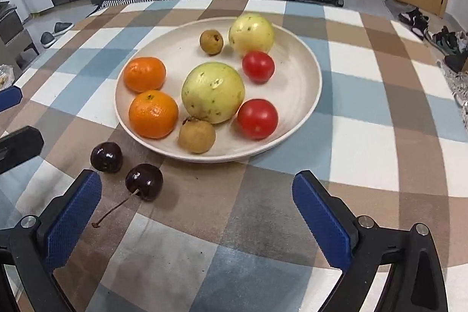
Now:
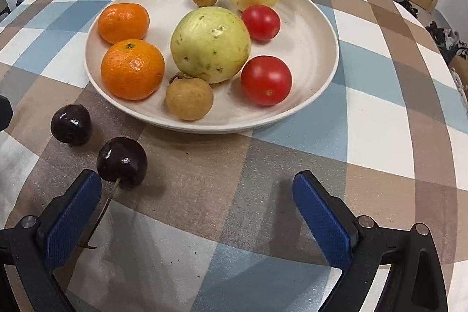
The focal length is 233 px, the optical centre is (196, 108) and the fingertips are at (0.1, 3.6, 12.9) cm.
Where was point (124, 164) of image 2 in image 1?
[144, 182]
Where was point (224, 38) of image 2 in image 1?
[220, 89]
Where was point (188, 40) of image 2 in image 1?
[193, 93]
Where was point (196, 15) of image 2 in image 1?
[198, 72]
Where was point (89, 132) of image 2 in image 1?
[121, 163]
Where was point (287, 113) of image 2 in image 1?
[274, 143]
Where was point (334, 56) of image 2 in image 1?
[317, 91]
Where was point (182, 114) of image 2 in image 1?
[191, 149]
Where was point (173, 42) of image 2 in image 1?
[183, 93]
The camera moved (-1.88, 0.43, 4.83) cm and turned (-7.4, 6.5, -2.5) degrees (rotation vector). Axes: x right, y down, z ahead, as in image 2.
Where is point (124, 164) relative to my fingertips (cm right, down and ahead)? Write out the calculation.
Same point in image 1: (144, 182)
Lens distortion: too large to triangulate
Depth by eye ≈ 12.4 cm
Right of the camera ≈ -4.0 cm
Down from the camera ≈ 3.2 cm
From the fingertips = (right, down, depth) - fingertips = (-4.0, 3.2, 12.4) - (0.1, 3.6, 12.9) = (-4.1, -0.4, -0.5) cm
Between the fingers? maybe
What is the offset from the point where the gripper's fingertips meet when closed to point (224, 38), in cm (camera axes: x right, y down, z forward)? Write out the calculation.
Same point in image 1: (220, 89)
Lens distortion: small
Corrected for the turn = (220, 89) rotated by (7.4, -6.5, 2.5) degrees = (195, 59)
Disparity in x = 195 - 224 = -29 px
Pixels from centre = 195 - 196 = -1 px
Depth = (focal length × move right - pixels from centre × move ahead) / disparity = (233 × (-1.88) - (-1) × 4.83) / (-29) = (-438.04 - (-4.83)) / (-29) = -433.21 / (-29) = 14.9 cm
Right of the camera ≈ 1.9 cm
Down from the camera ≈ -4.6 cm
From the fingertips = (right, down, depth) - fingertips = (1.9, -4.6, 14.9) - (0.1, 3.6, 12.9) = (1.8, -8.2, 2.0) cm
Between the fingers? no
